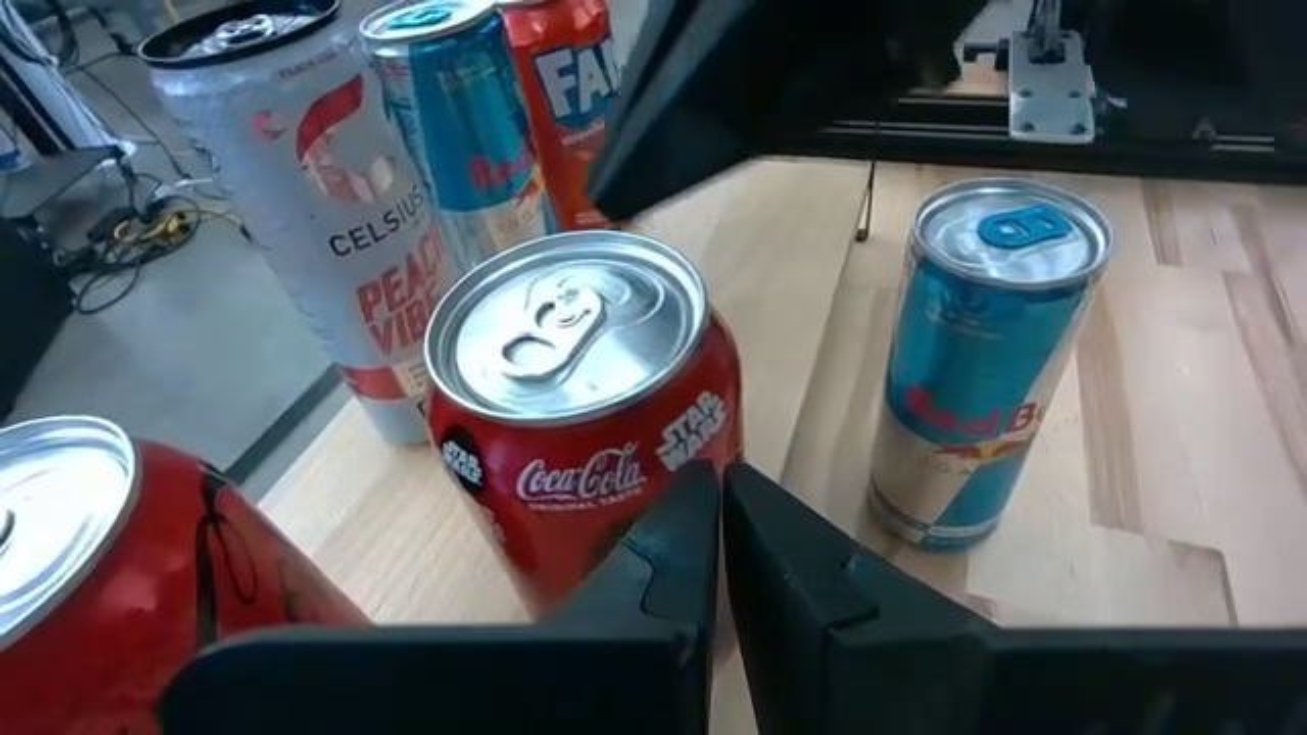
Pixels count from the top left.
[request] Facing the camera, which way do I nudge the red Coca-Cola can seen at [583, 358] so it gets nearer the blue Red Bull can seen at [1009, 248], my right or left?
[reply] left
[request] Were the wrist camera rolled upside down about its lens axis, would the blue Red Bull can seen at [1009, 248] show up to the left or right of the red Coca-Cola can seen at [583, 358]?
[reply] left
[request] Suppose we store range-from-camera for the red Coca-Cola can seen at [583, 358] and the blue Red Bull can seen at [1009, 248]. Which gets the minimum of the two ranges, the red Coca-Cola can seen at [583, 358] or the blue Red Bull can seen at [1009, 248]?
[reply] the red Coca-Cola can
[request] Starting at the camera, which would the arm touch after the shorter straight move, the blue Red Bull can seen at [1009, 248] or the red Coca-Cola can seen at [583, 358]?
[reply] the red Coca-Cola can
